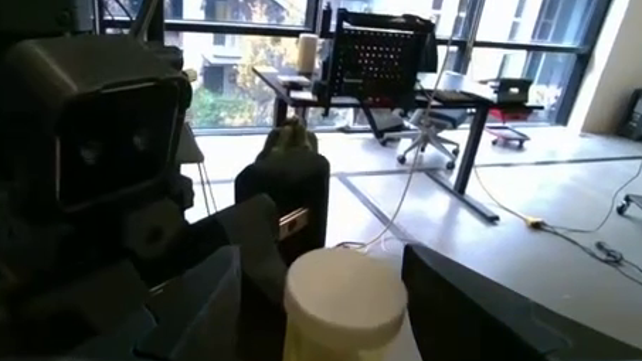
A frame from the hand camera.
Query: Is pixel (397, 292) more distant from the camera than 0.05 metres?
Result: Yes.
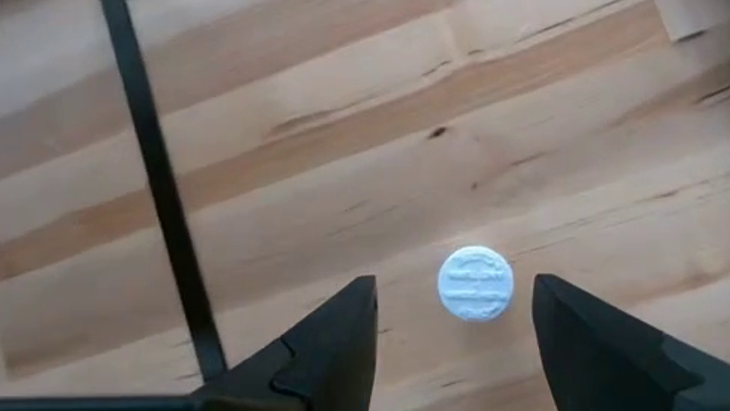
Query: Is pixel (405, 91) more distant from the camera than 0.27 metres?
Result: No.
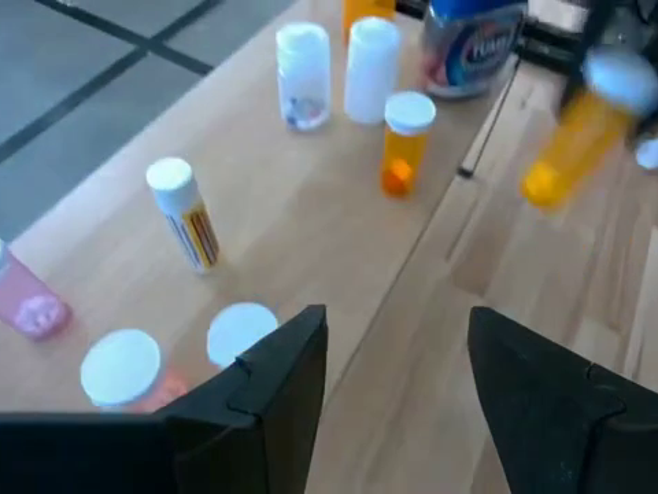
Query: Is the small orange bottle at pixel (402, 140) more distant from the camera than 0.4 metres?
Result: No.
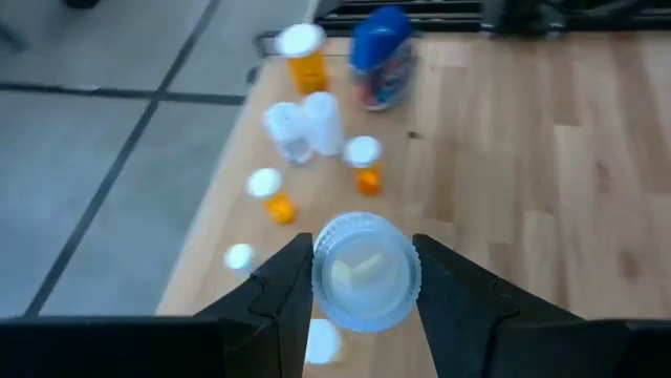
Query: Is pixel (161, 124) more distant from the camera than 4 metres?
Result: No.
